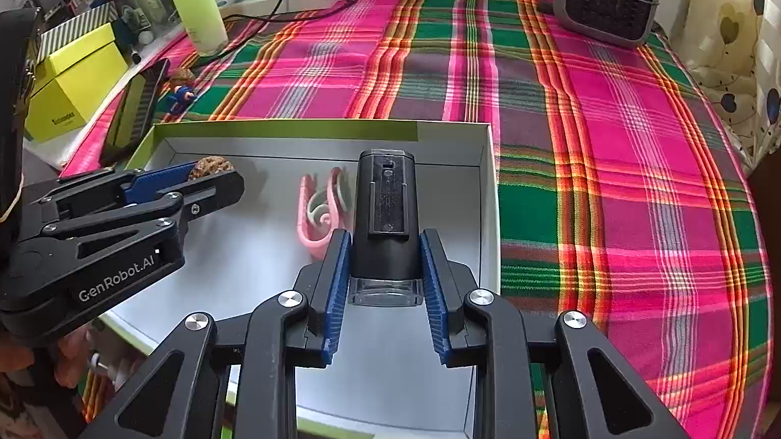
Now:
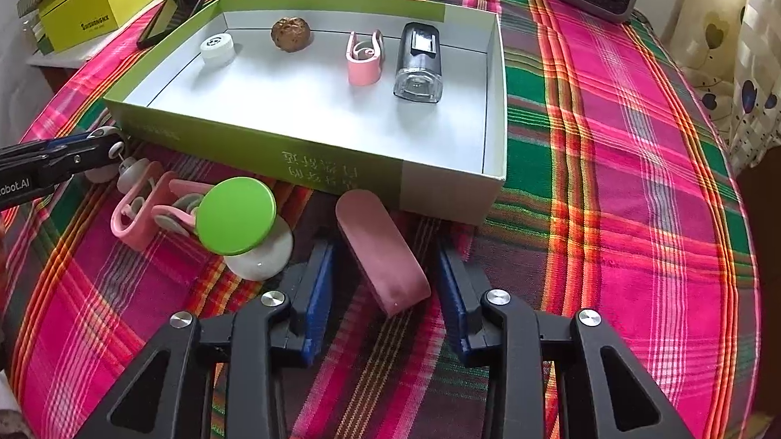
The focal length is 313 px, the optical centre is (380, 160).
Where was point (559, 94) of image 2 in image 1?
[575, 218]
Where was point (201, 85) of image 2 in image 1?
hidden
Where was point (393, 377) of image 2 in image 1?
out of view
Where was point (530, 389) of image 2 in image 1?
on the gripper
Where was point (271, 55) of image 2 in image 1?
hidden
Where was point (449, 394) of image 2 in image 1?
out of view
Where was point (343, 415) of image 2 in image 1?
out of view
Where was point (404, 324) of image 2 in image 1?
out of view
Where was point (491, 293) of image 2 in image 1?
on the gripper
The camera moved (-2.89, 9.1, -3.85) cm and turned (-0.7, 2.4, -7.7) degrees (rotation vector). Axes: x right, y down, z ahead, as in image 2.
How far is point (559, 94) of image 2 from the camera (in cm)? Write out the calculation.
In image 1: (575, 218)
Lens distortion: too large to triangulate
Estimated depth ≈ 19.0 cm
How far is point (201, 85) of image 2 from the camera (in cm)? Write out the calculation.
In image 1: hidden, so can't triangulate
Estimated depth ≈ 19.9 cm
